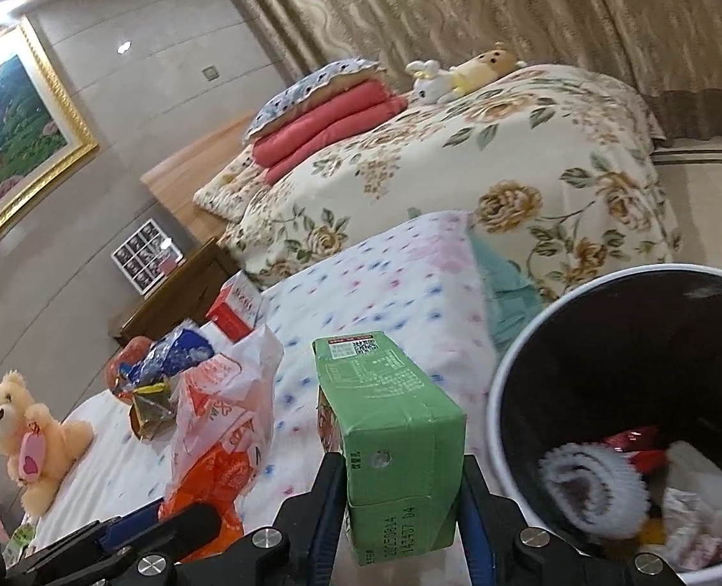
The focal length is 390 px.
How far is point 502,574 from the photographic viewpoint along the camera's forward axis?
0.195ft

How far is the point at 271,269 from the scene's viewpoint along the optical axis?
1.442 metres

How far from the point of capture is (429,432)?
0.290 feet

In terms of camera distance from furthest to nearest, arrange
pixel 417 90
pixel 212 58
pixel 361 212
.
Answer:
pixel 212 58, pixel 417 90, pixel 361 212

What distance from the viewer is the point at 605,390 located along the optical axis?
0.250 m

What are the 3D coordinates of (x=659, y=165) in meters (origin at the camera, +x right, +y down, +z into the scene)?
(1.146, -0.577, 1.171)

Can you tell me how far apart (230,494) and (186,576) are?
89 millimetres

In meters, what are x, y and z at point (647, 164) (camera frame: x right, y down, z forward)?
(0.590, -0.308, 0.644)

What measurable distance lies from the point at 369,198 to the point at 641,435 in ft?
2.973

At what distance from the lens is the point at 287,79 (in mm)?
2264

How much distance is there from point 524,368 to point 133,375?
386mm

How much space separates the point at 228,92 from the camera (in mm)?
1986

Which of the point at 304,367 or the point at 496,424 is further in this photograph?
the point at 304,367

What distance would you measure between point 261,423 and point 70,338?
1712mm

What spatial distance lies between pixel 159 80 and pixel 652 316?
7.471ft

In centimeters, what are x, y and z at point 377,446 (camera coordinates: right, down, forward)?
(0.4, 3.6, 8.8)

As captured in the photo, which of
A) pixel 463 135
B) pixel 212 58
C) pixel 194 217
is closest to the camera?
pixel 463 135

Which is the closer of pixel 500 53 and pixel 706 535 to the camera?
pixel 706 535

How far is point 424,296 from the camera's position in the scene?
0.925 ft

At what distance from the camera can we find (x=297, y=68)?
7.026ft

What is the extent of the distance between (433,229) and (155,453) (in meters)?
0.359

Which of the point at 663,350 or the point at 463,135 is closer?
the point at 663,350

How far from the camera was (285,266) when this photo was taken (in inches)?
54.80
